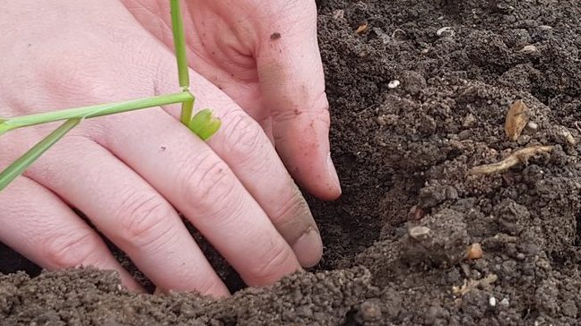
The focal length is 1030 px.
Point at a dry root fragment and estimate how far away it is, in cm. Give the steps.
Position in the image: (511, 160)
Edges: (473, 174), (551, 146)
Apparent size = sqrt((551 - 473)**2 + (174 - 146)**2) = 83 px
Real size ~ 2.7 cm
Distance = focal length * real size / apparent size = 1030 * 2.7 / 83 = 33.5 cm
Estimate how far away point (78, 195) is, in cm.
35.2
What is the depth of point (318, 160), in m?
0.379
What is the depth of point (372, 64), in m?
0.406
